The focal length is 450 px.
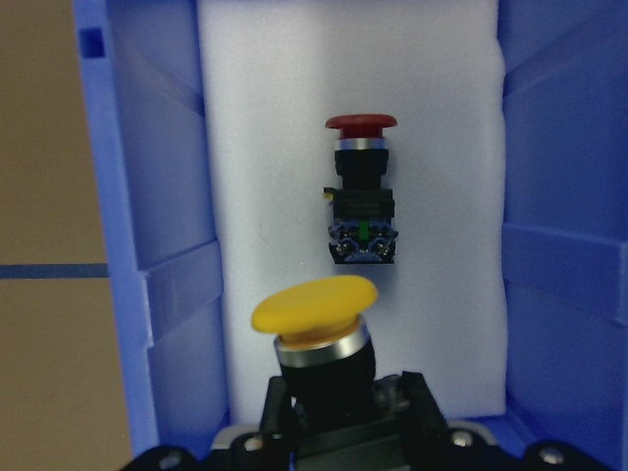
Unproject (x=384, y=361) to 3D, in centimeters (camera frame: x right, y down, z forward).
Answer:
(4.1, 7.5, 27.6)

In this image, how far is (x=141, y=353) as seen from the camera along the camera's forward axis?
172mm

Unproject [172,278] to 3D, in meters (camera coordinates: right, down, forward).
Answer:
(-0.062, 0.018, 0.197)

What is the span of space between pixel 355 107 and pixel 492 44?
0.083 meters

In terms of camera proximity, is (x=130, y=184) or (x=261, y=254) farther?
(x=261, y=254)

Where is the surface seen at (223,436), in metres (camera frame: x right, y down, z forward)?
(-0.025, 0.053, 0.121)

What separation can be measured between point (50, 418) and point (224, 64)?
0.877 ft

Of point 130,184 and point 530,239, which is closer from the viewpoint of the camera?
point 130,184

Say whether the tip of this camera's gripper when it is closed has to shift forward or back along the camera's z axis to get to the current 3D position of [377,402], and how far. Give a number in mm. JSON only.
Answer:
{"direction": "back", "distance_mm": 22}

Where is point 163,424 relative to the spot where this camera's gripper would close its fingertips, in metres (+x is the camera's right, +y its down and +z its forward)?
(-0.074, 0.018, 0.023)

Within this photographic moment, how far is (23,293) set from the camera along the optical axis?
0.308 m

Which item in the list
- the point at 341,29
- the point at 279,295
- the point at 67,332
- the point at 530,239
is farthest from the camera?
the point at 67,332

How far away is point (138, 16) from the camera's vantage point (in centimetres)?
18.3

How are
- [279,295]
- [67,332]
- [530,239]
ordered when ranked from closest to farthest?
[279,295]
[530,239]
[67,332]

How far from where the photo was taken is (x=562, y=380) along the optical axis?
0.210 meters

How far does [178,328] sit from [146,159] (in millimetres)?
75

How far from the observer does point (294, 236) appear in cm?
27.1

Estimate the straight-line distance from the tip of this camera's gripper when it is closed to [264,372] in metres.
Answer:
0.130

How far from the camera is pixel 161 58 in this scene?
20.5cm

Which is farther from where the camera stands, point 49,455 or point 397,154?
point 49,455

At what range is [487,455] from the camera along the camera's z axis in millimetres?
108

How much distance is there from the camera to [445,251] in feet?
0.885

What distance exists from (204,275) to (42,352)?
0.515ft

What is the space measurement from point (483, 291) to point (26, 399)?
314 millimetres

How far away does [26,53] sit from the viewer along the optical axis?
292 mm

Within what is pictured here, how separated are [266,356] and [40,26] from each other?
0.838ft

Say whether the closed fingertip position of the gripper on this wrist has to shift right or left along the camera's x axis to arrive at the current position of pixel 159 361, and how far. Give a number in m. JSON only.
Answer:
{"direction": "left", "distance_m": 0.076}
